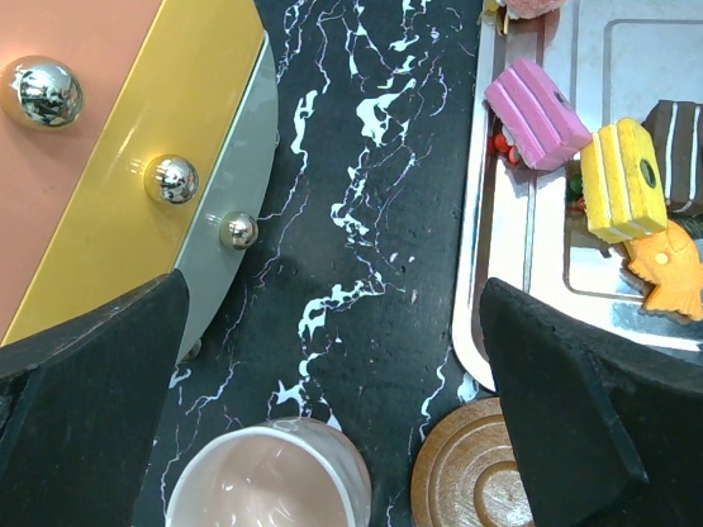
Distance between end-effector fingertips and the sweets at column 622, row 179? Answer: 20.9 cm
Along the approach direction, how far is the steel tray at column 650, row 46 past the fingertips? Answer: 23.0 cm
How distant is the pink cup at column 270, row 476 from the gripper fingertips? Answer: 19.9 cm
Which side of the fingers is the steel tray at column 650, row 46 on, and how far over? Answer: right 21.4 cm
